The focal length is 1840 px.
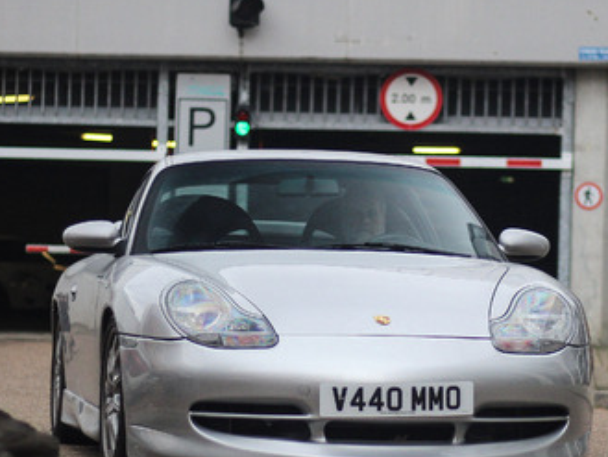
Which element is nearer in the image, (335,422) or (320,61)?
(335,422)

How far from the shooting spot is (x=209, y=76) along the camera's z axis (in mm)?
23535

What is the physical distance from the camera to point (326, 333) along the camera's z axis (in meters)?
6.98

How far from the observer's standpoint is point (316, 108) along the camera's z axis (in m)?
23.6

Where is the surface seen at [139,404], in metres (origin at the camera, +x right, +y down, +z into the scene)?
(-0.63, 0.68, 7.15)

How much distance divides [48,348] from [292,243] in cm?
1290

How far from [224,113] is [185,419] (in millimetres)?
16597

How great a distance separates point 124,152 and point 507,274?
15.9 m

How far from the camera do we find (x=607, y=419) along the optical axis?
12.2 meters

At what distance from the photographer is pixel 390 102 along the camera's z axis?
2322 cm

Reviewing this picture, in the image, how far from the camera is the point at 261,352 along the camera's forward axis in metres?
6.94

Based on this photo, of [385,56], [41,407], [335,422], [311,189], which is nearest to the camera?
[335,422]

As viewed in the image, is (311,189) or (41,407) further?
(41,407)

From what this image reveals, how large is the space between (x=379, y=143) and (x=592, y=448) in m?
15.5

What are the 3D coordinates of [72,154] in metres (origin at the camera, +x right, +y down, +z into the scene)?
(-2.91, -0.93, 23.45)

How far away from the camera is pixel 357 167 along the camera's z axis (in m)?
8.59

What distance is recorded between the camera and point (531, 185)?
30955 millimetres

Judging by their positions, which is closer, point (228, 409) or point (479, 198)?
point (228, 409)

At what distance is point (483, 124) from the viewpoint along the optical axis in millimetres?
23251

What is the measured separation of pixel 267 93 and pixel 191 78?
978mm

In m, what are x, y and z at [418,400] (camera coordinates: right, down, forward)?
(0.43, 0.65, 6.92)

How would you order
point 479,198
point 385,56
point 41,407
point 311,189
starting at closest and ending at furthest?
point 311,189 < point 41,407 < point 385,56 < point 479,198

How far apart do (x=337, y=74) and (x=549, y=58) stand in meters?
2.75
